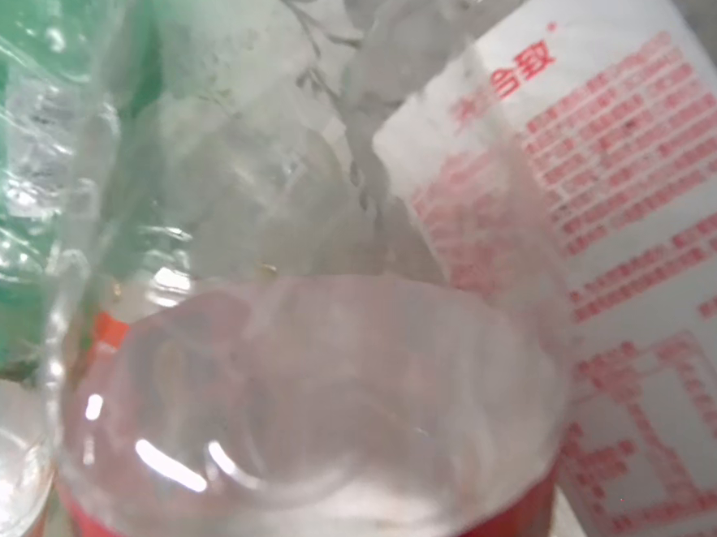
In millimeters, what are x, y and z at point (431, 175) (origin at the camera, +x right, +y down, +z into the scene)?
(13, -16, 104)

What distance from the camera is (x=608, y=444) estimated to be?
0.09 meters

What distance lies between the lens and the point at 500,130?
0.318ft

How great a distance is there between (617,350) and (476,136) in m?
0.04

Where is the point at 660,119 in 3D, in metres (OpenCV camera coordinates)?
(0.047, -0.022, 0.088)

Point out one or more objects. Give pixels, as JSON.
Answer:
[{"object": "red-labelled bottle", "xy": [312, 481]}]

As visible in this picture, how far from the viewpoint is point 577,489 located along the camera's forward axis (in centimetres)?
9.5

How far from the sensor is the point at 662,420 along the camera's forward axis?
0.294 feet

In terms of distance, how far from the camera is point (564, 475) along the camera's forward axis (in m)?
0.10

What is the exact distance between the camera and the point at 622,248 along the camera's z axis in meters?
0.09

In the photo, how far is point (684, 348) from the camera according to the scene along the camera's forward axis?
8.8 cm

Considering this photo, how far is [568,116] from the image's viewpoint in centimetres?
9.3
